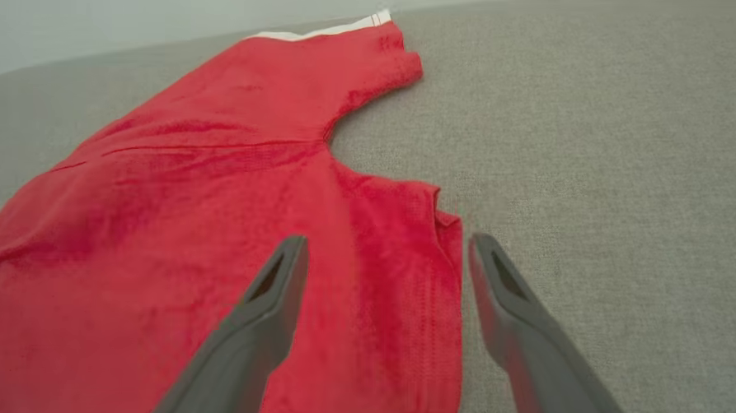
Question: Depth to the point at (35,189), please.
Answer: 255 mm.

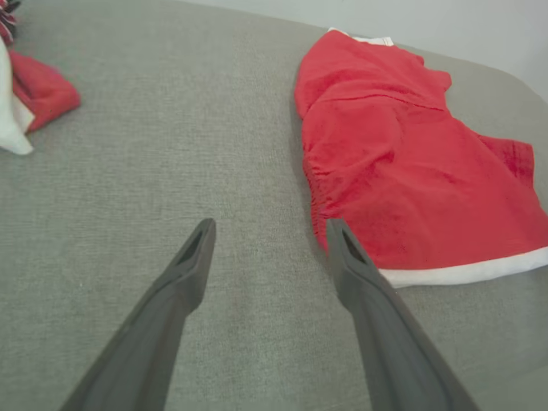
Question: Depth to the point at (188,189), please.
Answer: 186 mm.

